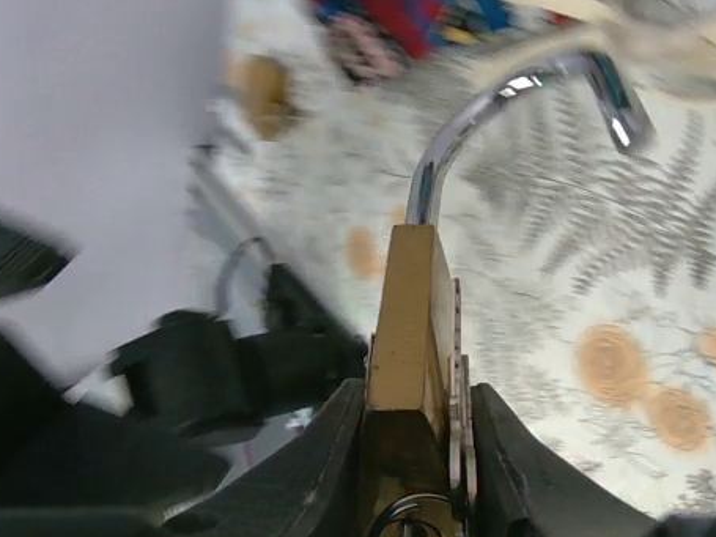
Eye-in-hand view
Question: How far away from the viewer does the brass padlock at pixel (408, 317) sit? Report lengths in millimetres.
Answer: 123

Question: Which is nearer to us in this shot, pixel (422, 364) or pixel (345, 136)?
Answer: pixel (422, 364)

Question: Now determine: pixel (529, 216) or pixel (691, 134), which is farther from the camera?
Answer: pixel (529, 216)

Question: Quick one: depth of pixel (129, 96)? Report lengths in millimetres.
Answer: 674

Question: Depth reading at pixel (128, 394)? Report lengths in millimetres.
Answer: 451

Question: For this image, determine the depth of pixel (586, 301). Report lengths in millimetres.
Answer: 322

